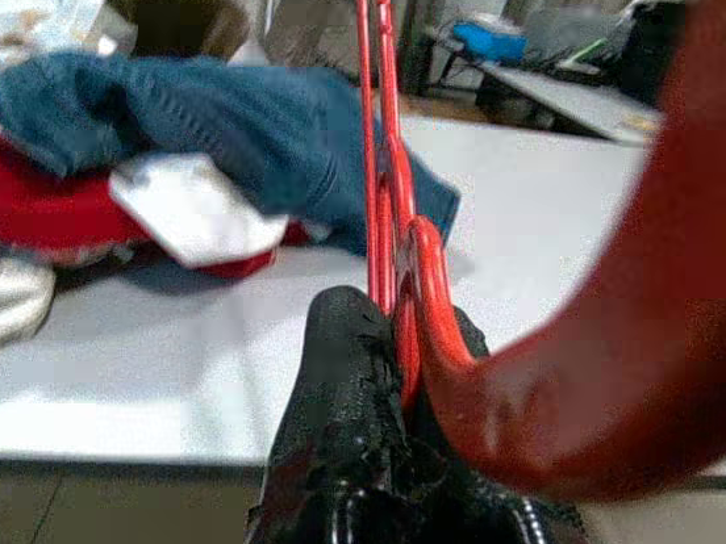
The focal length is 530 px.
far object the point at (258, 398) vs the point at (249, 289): point at (249, 289)
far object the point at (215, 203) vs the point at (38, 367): point at (215, 203)
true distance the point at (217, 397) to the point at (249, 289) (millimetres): 94
